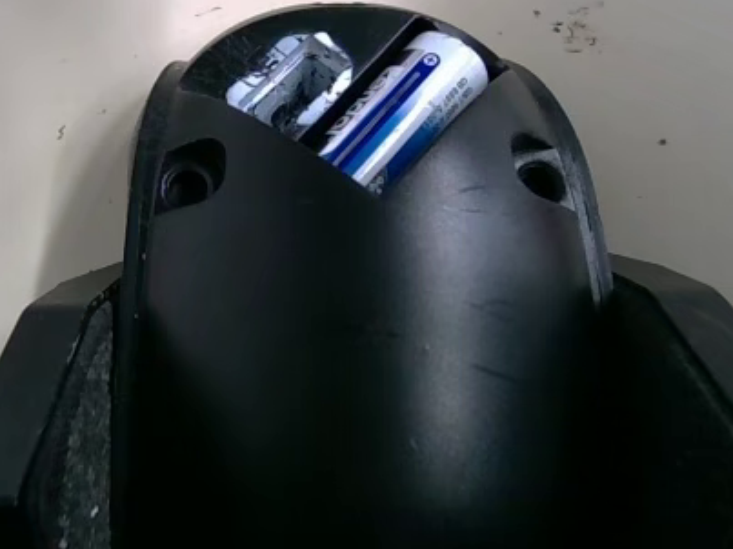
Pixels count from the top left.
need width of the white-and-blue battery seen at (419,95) 1.1 cm
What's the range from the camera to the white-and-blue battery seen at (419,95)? 9.1 cm
